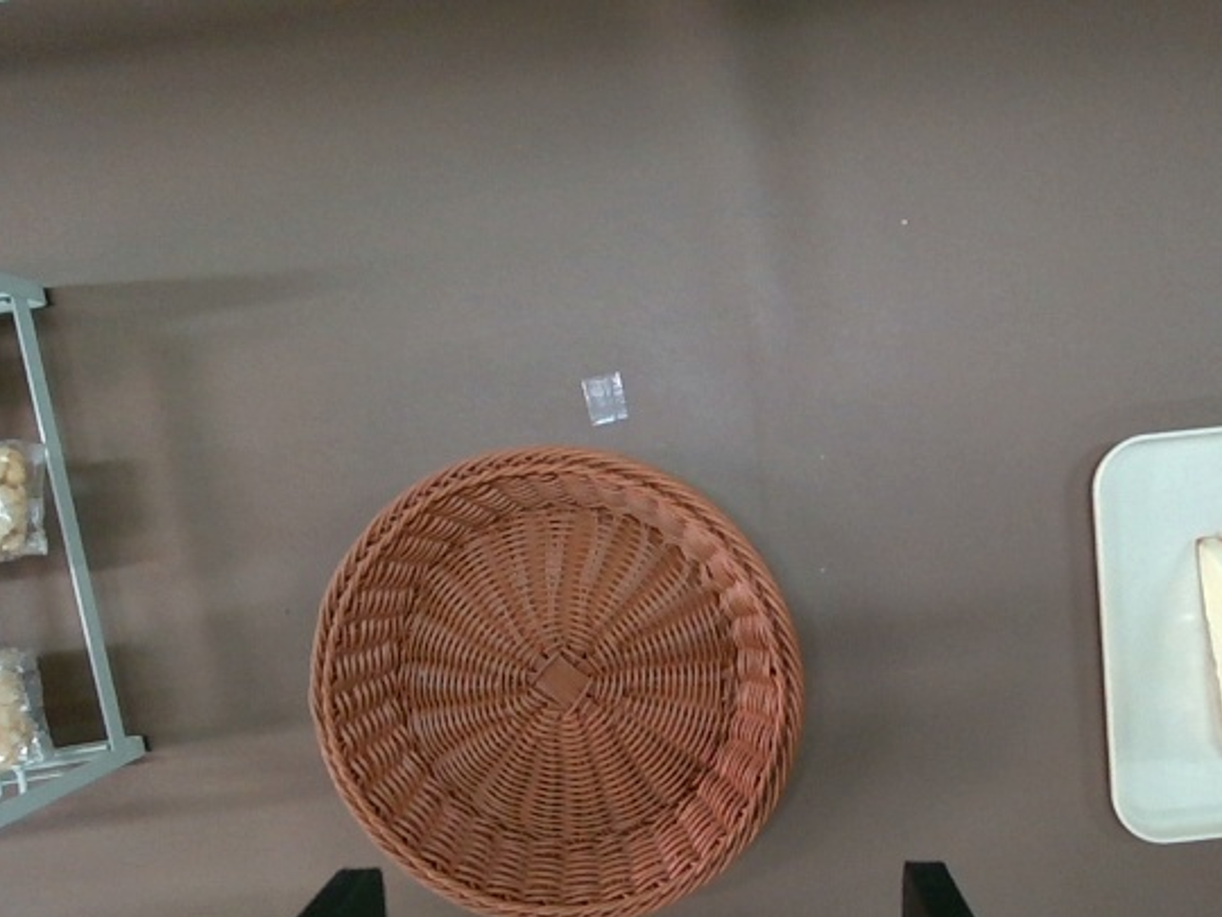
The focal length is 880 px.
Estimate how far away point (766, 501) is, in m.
0.56
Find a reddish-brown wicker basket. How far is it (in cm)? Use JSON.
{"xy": [557, 680], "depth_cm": 56.7}
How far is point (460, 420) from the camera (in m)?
0.57
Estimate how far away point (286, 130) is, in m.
0.55
